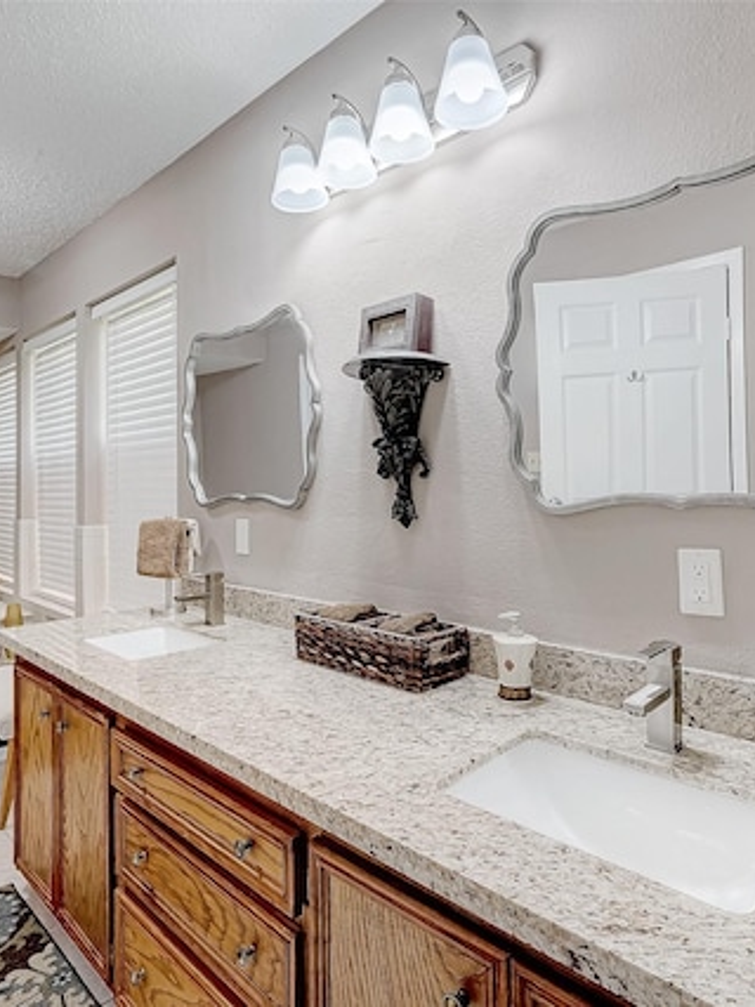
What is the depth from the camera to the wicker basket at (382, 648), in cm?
142.1
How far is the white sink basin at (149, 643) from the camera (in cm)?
191.3
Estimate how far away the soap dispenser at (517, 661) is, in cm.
129.0
